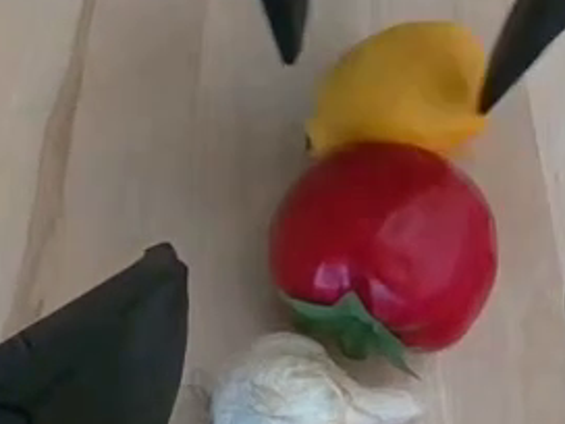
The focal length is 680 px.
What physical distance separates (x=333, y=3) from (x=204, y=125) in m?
0.085

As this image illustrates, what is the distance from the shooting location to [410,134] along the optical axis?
0.228m

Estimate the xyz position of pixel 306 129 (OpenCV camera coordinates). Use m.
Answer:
(0.010, -0.033, 0.269)

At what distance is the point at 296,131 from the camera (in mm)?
268

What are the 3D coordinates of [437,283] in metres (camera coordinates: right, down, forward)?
(0.043, 0.020, 0.188)

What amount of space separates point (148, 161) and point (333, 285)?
101 millimetres

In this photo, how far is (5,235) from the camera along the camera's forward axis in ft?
0.797

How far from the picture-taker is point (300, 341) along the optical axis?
20.3 cm

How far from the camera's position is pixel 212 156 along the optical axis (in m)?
0.261

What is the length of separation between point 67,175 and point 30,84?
0.144ft

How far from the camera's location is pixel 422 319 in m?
0.190

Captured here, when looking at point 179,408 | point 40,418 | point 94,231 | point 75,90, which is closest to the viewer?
point 40,418

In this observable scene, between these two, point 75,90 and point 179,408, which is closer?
point 179,408

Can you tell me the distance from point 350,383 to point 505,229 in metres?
0.094

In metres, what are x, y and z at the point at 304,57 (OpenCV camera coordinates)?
(0.010, -0.066, 0.283)

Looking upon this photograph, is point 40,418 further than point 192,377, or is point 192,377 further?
point 192,377

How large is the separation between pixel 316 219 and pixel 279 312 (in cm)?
5.6

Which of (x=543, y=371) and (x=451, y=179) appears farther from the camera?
(x=543, y=371)

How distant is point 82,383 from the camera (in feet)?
0.235

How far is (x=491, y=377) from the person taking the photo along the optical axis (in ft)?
0.770

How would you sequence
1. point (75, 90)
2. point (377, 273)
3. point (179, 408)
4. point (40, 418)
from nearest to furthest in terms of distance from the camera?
point (40, 418) < point (377, 273) < point (179, 408) < point (75, 90)

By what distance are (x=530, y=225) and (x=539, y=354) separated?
5.0 cm

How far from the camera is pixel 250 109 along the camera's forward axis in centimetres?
27.1
